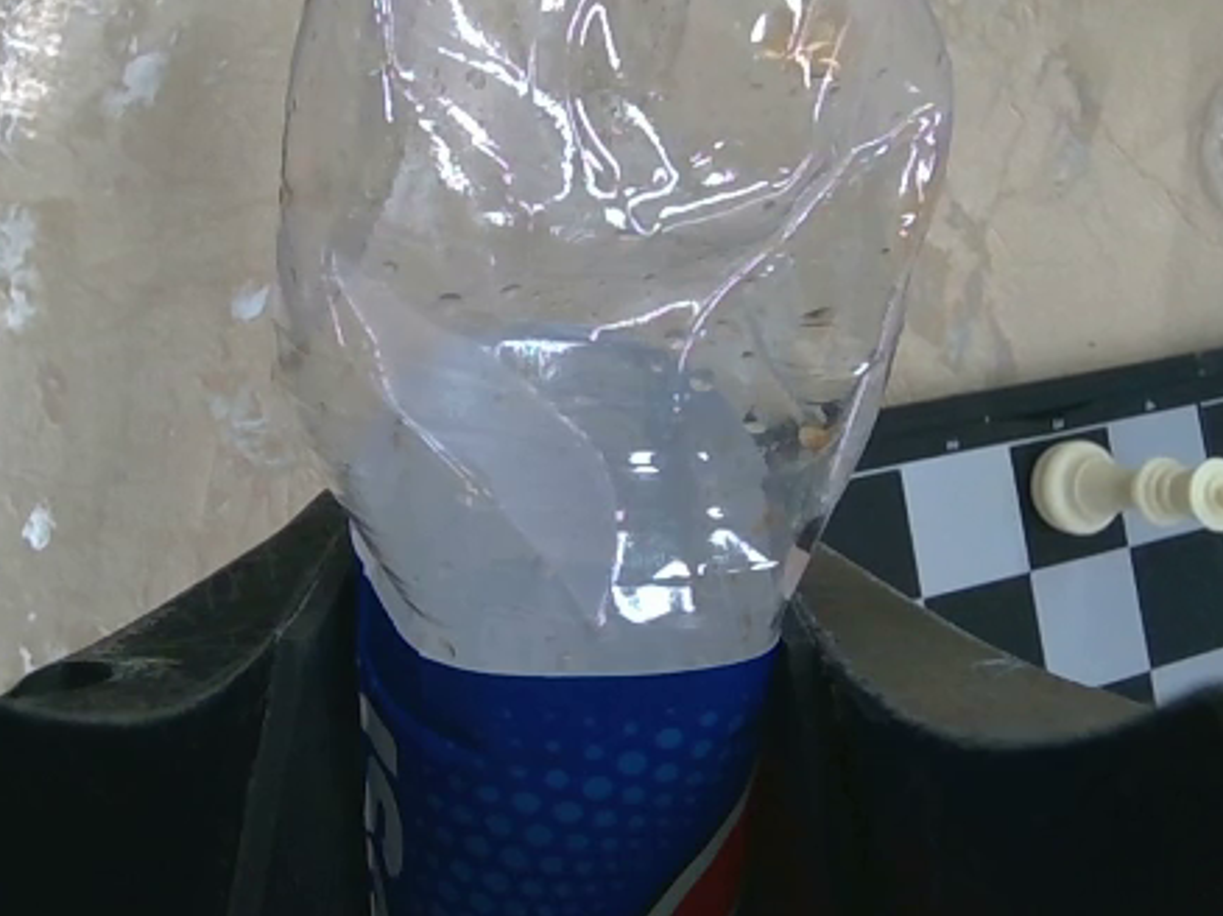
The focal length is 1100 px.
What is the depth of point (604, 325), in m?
0.073
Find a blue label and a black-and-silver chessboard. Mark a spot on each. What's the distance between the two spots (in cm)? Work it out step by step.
Blue label: pixel (543, 811), depth ≈ 8.5 cm
Black-and-silver chessboard: pixel (1143, 610), depth ≈ 31.4 cm
Difference across the image ≈ 17.4 cm
Depth difference = 31.4 − 8.5 = 22.9 cm
Total distance = √(difference across the image² + depth difference²) = √(17.4² + 22.9²) = 28.8 cm
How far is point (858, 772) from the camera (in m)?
0.061
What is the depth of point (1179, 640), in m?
0.317
